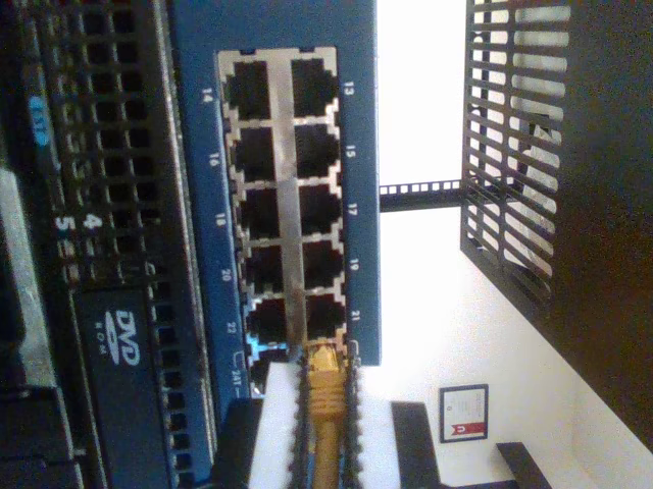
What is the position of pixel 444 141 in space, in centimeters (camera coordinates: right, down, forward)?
(25.5, -23.4, 143.7)

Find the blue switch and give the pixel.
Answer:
(362, 204)

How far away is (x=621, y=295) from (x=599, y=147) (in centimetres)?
7.8

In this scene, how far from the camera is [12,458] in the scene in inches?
5.65

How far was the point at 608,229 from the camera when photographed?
1.066ft

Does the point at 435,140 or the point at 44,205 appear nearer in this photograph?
the point at 44,205

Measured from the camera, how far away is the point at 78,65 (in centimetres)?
12.0

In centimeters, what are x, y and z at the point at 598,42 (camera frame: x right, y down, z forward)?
(13.5, -10.2, 32.0)

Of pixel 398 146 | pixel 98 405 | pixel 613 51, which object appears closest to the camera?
pixel 98 405

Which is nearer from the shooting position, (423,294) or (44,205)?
(44,205)

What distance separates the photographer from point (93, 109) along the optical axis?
123mm

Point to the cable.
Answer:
(324, 409)

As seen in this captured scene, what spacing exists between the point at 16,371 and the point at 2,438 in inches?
0.78

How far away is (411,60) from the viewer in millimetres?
1356

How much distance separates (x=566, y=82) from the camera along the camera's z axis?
0.355m

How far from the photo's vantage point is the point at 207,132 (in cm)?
13.7

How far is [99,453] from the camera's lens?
147 mm

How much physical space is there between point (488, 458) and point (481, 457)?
1.28 inches

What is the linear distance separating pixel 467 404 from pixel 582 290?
2.649 meters
